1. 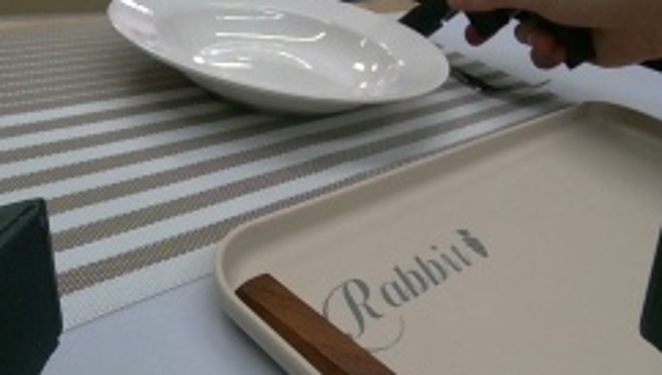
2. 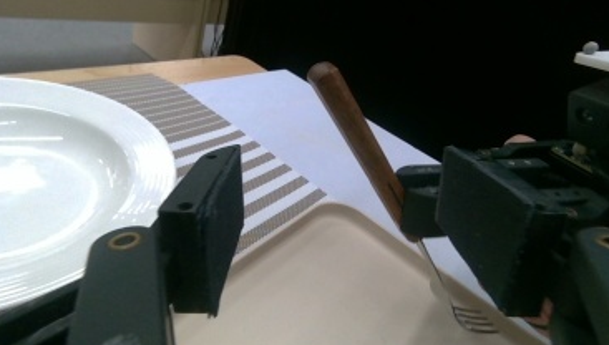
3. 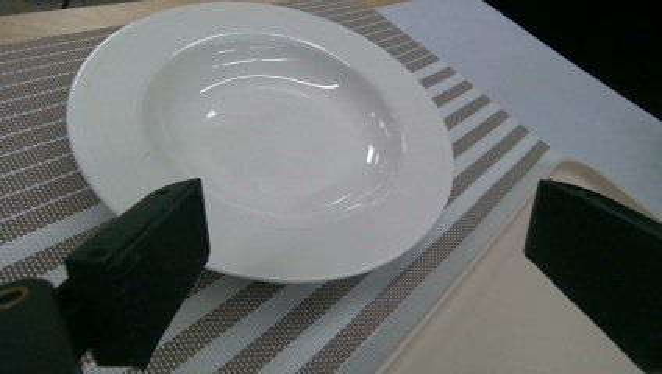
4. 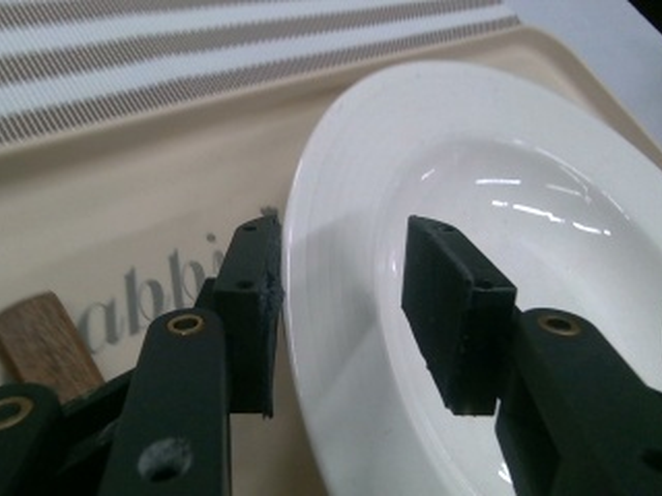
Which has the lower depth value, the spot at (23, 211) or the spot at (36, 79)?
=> It looks like the spot at (23, 211) is nearer.
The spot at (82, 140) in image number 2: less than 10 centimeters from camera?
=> no
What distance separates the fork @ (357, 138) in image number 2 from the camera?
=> The fork @ (357, 138) in image number 2 sits about 15.0 centimeters away.
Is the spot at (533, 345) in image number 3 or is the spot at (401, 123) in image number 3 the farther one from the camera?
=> That's the spot at (401, 123) in image number 3.
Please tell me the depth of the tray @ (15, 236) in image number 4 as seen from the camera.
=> Close to 11.1 centimeters.
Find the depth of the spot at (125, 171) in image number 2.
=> Estimated at 26.1 centimeters.
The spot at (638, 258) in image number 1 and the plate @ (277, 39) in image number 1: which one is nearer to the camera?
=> It's the spot at (638, 258) in image number 1.
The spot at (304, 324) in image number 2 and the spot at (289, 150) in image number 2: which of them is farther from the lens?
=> The spot at (289, 150) in image number 2 is the more distant one.
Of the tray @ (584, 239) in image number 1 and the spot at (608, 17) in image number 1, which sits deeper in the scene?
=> The spot at (608, 17) in image number 1 is deeper.
